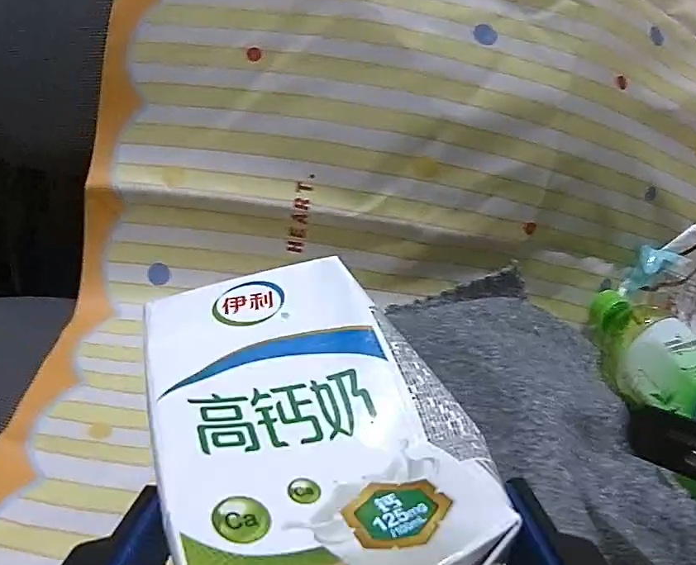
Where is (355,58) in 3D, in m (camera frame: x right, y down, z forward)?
(0.006, -0.139, 0.292)

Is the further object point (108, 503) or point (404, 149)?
point (404, 149)

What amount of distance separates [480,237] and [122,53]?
0.865ft

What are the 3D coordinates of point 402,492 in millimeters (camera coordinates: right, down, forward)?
(11, 42, 96)

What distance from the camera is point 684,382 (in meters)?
0.247

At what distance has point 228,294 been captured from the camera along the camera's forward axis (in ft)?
0.481

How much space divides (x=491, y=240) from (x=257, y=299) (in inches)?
8.97

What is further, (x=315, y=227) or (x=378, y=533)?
(x=315, y=227)

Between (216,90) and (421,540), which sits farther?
(216,90)

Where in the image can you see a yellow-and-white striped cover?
(417, 122)

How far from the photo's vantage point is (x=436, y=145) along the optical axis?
1.007 feet

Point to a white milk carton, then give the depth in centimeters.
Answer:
(309,460), 10.3 centimeters

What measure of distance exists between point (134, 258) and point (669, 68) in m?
0.402

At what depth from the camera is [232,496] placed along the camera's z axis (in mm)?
94

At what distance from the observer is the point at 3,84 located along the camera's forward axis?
0.893 ft

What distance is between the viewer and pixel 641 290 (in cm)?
35.2

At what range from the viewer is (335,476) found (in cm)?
10.0

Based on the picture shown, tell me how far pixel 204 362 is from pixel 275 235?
0.204 metres

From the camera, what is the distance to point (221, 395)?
0.117 m
